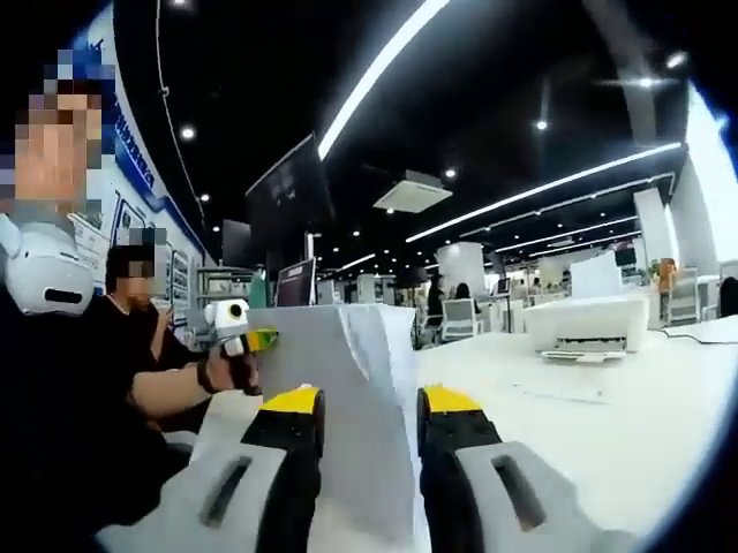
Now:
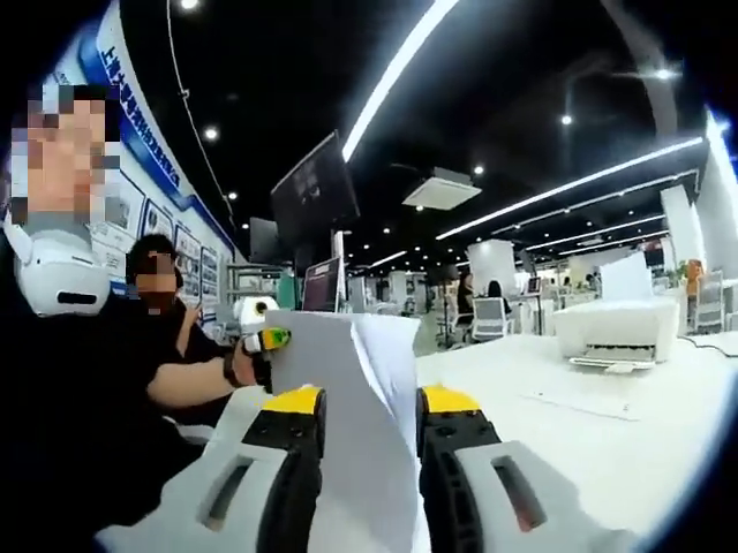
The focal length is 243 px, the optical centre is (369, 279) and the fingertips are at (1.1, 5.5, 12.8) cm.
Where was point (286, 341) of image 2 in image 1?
[273, 342]
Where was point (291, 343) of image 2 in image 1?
[279, 344]
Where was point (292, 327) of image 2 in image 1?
[279, 327]
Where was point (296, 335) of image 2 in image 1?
[284, 335]
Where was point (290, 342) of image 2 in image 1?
[277, 343]
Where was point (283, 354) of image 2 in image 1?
[270, 355]
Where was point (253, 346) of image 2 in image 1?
[235, 349]
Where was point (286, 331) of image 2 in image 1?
[274, 331]
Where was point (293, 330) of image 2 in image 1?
[281, 329]
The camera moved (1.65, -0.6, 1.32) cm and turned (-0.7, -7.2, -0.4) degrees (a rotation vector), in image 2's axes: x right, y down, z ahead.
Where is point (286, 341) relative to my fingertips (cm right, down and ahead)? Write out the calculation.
Match in image 1: (273, 342)
Lens distortion: too large to triangulate
Depth ~ 27.9 cm
Right of the camera ~ -10.2 cm
Down from the camera ~ 7.6 cm
From the fingertips = (right, down, depth) - fingertips = (-10.2, 7.6, 27.9) - (1.1, 5.5, 12.8) = (-11.3, 2.1, 15.1) cm
Would the fingertips close on that exact spot? no
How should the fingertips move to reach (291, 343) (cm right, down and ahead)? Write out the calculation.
Match in image 1: (279, 344)
Lens distortion: too large to triangulate
Depth ~ 27.6 cm
Right of the camera ~ -9.5 cm
Down from the camera ~ 7.8 cm
From the fingertips = (right, down, depth) - fingertips = (-9.5, 7.8, 27.6) - (1.1, 5.5, 12.8) = (-10.6, 2.3, 14.8) cm
Would the fingertips close on that exact spot? no
